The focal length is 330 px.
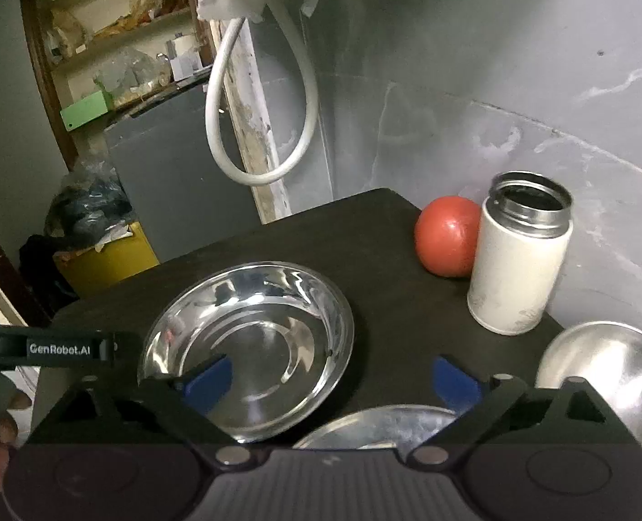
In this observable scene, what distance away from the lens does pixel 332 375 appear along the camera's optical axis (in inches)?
7.89

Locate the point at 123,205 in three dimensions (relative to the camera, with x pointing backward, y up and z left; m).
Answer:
(-1.312, 0.252, 0.885)

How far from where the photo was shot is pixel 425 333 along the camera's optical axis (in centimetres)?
23.8

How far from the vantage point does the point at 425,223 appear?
0.262 metres

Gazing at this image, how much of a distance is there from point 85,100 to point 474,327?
1778 millimetres

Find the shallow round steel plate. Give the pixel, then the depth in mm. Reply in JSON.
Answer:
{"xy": [249, 349], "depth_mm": 252}

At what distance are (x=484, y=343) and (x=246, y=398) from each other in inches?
6.91

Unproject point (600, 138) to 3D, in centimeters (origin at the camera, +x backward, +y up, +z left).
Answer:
(-13.8, 7.5, -16.3)

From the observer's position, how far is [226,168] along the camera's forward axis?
0.469 m

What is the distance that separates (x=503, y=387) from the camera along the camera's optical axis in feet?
0.252

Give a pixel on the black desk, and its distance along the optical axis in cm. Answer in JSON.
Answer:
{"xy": [374, 252], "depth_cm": 32.6}

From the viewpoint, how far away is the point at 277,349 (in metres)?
0.247

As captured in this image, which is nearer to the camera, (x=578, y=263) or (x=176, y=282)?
(x=578, y=263)

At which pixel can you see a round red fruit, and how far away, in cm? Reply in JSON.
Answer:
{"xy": [449, 243], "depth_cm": 24.3}

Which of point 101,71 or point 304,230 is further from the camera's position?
point 101,71

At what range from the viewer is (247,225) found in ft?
3.528

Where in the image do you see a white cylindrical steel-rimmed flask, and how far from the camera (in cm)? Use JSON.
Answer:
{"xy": [519, 261], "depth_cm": 17.9}

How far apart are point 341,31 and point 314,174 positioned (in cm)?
31.4

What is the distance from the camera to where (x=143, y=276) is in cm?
36.2

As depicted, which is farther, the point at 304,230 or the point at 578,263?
the point at 304,230

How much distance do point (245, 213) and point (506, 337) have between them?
93.7cm
